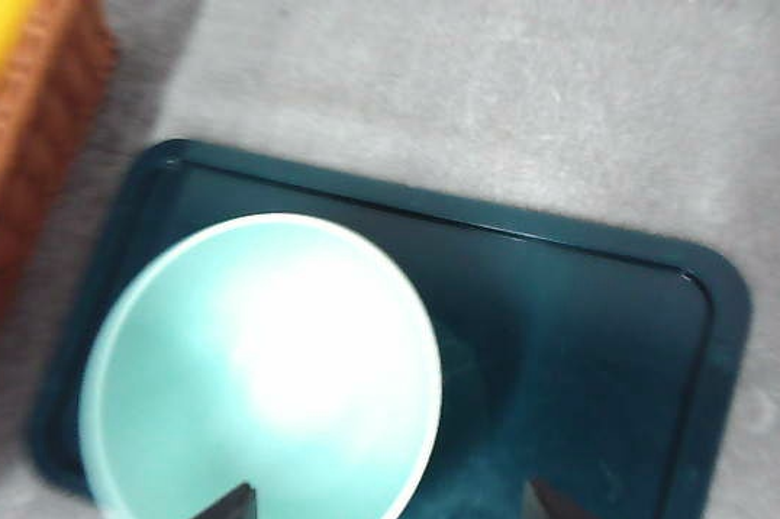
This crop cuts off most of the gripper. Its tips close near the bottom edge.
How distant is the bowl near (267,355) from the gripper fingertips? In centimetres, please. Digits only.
15.6
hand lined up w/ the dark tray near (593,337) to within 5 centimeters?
no
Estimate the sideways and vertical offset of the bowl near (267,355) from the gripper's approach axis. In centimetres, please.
left: 5.0; down: 2.9
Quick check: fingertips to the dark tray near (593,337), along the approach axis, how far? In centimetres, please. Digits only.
12.2
